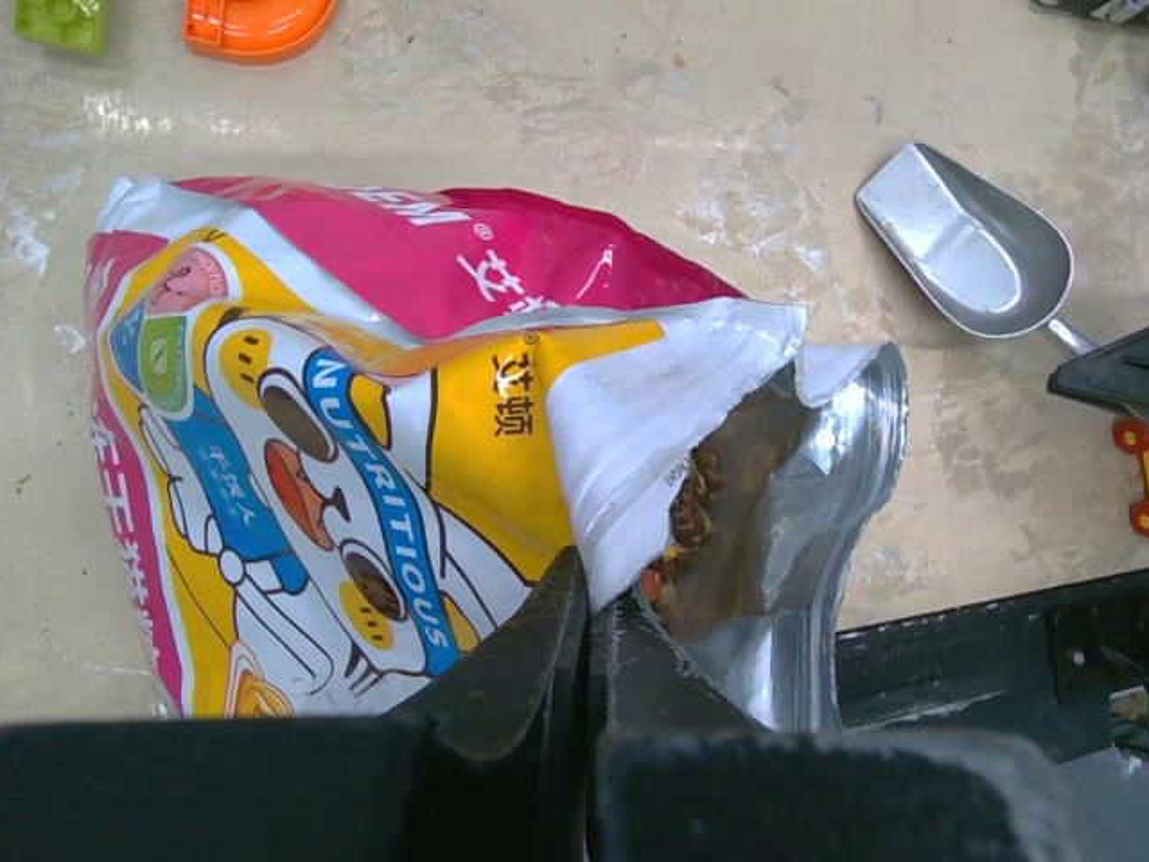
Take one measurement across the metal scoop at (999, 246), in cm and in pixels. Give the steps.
Real size ≈ 8.6 cm
Endpoints: (939, 307), (1036, 210)
Size in pixels = sqrt((1036 - 939)^2 + (307 - 210)^2) = 137 px
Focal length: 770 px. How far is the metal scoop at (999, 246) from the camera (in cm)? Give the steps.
Distance = focal length * real size / size in pixels = 770 * 8.6 / 137 = 48.3 cm
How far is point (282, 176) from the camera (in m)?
0.389
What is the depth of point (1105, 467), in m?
0.567
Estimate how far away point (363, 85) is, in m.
0.400
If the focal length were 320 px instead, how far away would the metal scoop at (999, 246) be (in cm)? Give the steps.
Distance = focal length * real size / size in pixels = 320 * 8.6 / 137 = 20.1 cm
